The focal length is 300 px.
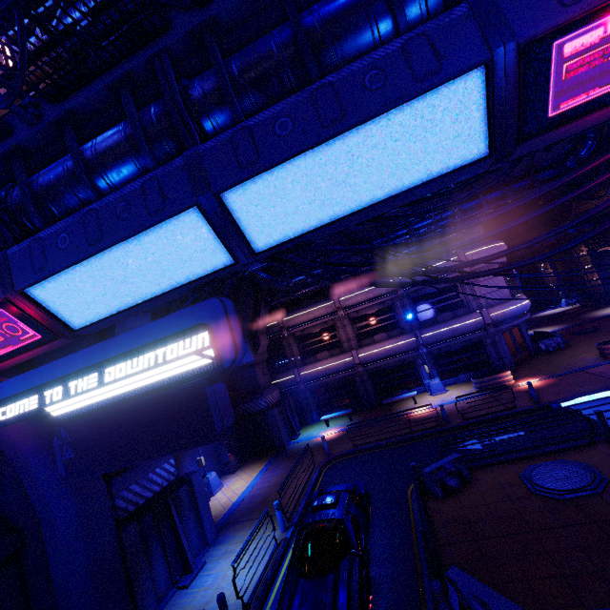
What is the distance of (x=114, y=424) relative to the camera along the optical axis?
4.01 metres

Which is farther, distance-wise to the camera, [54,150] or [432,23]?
[54,150]

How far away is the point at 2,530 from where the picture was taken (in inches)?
338

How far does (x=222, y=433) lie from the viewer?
3672 mm

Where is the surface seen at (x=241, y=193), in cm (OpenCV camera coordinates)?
(-114, -200, 549)

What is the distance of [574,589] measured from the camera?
6.16 meters

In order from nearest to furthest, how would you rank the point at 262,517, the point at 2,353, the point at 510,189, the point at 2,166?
the point at 2,166 → the point at 2,353 → the point at 262,517 → the point at 510,189

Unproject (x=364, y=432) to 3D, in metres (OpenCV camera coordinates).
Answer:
(3.75, 8.02, 19.22)

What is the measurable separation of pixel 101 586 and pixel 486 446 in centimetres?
1420

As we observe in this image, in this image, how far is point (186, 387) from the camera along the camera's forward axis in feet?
12.3

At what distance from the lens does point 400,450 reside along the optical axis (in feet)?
50.7

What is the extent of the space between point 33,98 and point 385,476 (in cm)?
1651

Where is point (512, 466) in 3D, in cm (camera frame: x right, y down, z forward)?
(734, 572, 1080)

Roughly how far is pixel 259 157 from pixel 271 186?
49 cm

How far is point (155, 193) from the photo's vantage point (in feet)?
18.7

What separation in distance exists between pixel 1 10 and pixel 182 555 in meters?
14.1

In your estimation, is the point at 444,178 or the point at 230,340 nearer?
the point at 230,340

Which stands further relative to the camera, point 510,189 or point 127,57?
point 510,189

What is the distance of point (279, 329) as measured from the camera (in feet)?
85.1

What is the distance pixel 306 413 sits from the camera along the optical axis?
2570 cm

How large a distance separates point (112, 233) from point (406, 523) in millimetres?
11786

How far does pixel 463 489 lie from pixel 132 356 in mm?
11485

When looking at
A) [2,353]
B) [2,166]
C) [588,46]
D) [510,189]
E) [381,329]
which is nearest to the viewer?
[588,46]
